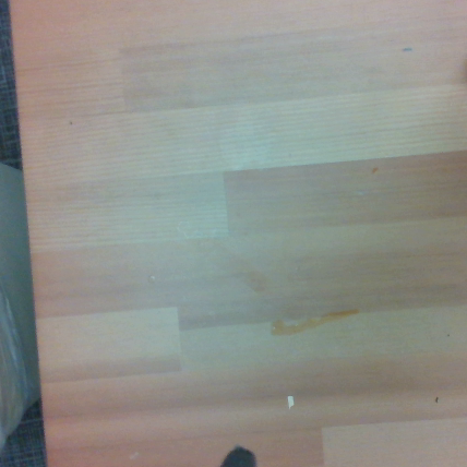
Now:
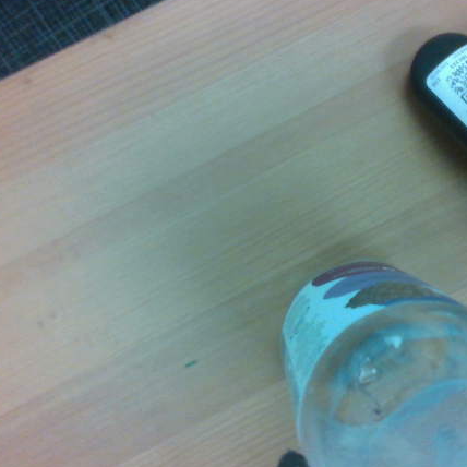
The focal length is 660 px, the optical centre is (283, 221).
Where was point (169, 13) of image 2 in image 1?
out of view
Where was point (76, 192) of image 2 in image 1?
out of view
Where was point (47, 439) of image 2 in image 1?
[303, 58]
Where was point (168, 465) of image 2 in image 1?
[368, 106]
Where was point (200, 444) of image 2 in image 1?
[392, 102]
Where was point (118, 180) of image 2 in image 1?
out of view
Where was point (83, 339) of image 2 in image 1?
[350, 6]
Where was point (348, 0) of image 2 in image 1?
out of view
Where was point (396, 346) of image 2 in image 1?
out of view
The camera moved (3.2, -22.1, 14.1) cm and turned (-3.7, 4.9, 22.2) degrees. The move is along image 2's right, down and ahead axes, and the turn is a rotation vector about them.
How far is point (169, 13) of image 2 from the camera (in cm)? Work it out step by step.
Same point in image 1: out of view, so can't triangulate
Depth ≈ 28.3 cm
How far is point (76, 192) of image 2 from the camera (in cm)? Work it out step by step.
Same point in image 1: out of view, so can't triangulate
Depth ≈ 28.5 cm
